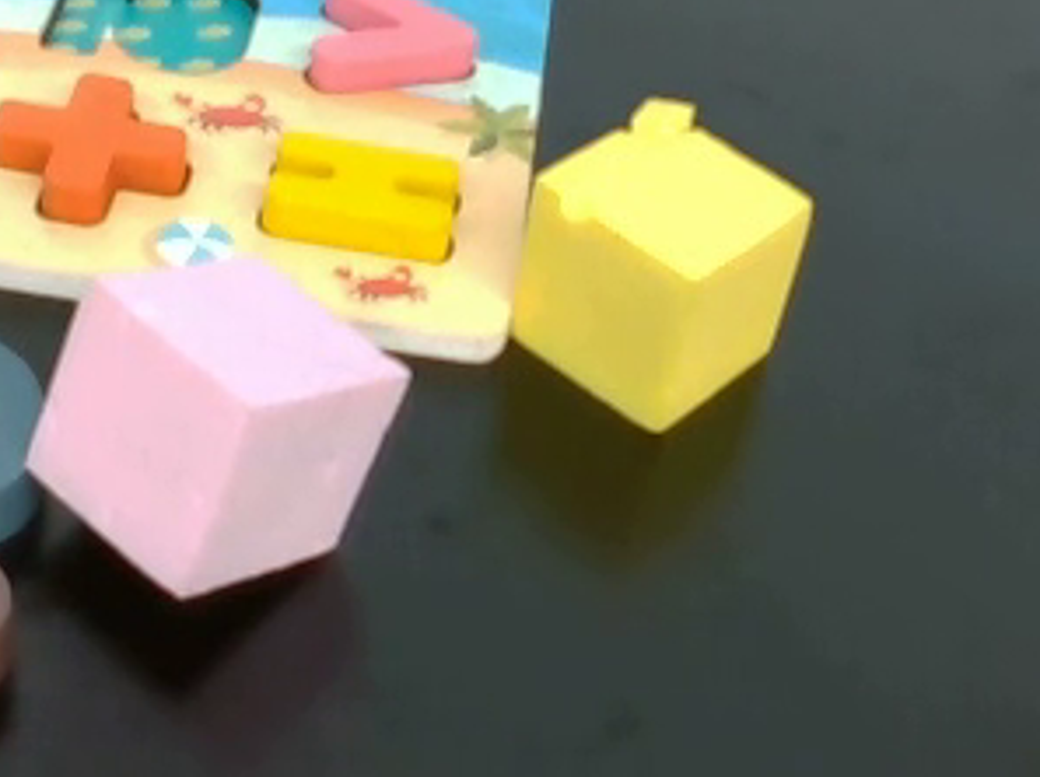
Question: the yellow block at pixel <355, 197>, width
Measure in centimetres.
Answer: 2.8 centimetres.

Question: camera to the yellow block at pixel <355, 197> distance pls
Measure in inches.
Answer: 12.7 inches.

